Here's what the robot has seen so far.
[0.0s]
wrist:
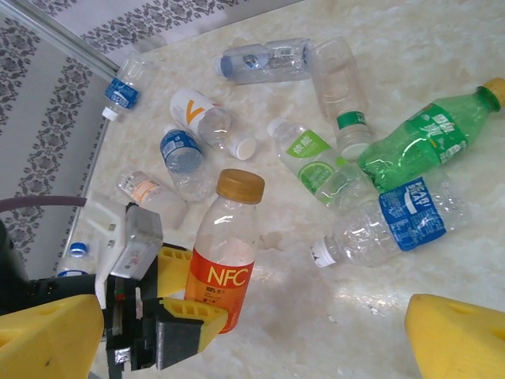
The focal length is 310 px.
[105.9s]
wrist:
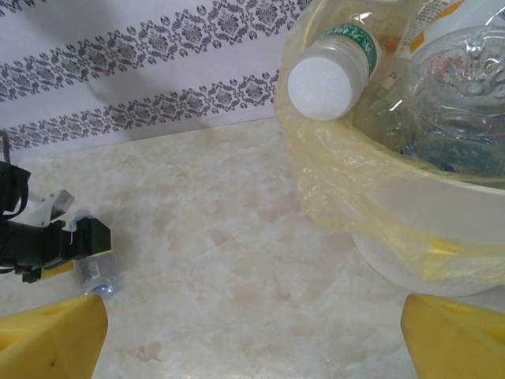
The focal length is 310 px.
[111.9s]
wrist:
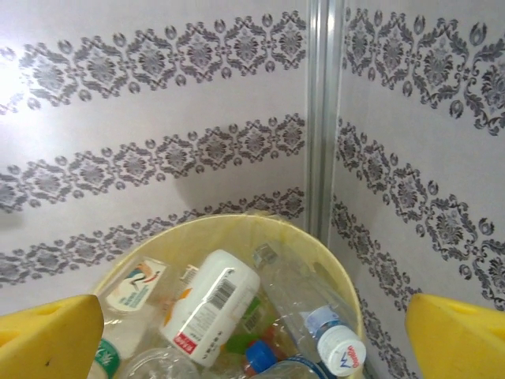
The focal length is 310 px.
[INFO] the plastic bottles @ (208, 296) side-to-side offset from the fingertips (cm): left 4.3
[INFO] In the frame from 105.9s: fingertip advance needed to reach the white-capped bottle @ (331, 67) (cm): 10.0
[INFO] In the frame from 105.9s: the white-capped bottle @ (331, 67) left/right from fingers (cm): right 4.0
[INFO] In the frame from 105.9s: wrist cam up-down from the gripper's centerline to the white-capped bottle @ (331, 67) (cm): up 6.1
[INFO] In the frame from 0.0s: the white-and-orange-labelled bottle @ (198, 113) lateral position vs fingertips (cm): left 8.6
